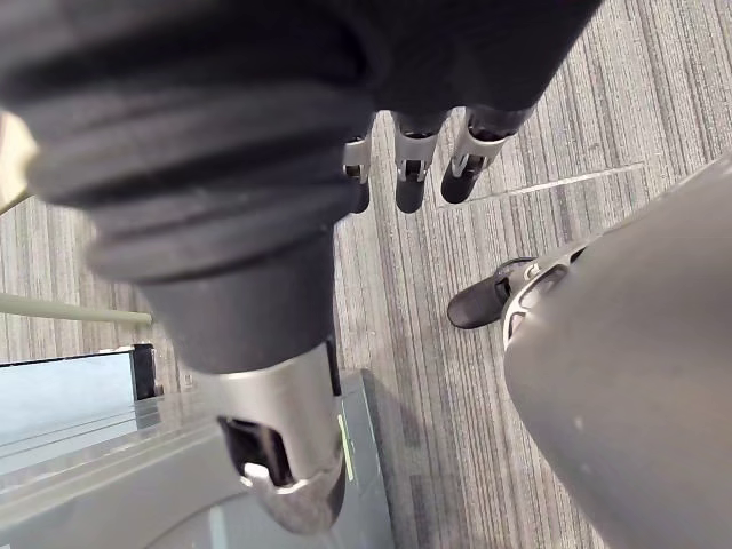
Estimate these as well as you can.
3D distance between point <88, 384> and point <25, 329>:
47.3 cm
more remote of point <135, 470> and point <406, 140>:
point <135, 470>
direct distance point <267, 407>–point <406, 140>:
12.1 cm
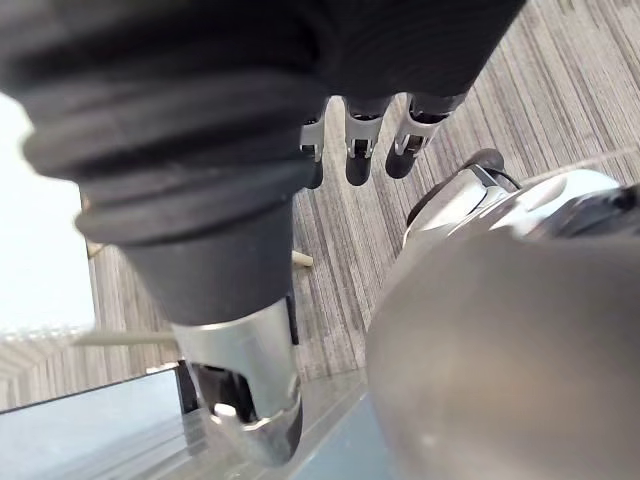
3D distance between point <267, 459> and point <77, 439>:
69.0 cm
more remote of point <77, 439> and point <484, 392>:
point <77, 439>
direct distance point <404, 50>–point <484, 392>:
7.6 cm
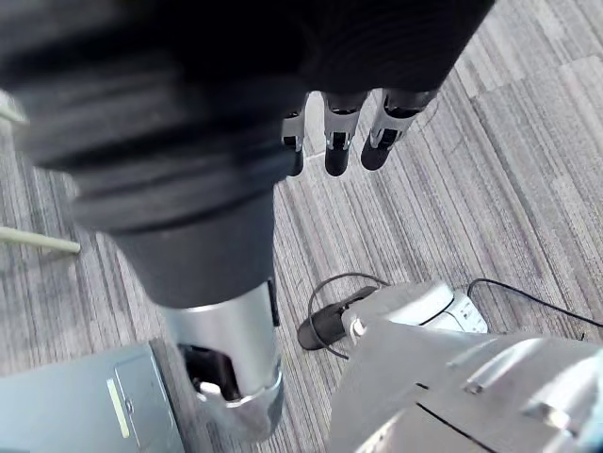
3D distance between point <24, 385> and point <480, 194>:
76.6 cm
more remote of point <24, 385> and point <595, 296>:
point <595, 296>
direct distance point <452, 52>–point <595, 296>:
69.3 cm
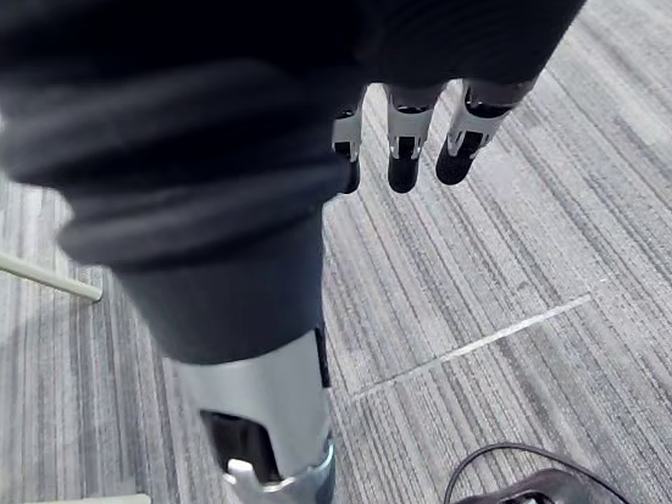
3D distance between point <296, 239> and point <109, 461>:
62.9 cm
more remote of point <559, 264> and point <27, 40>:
point <559, 264>
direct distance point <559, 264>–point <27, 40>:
50.8 cm
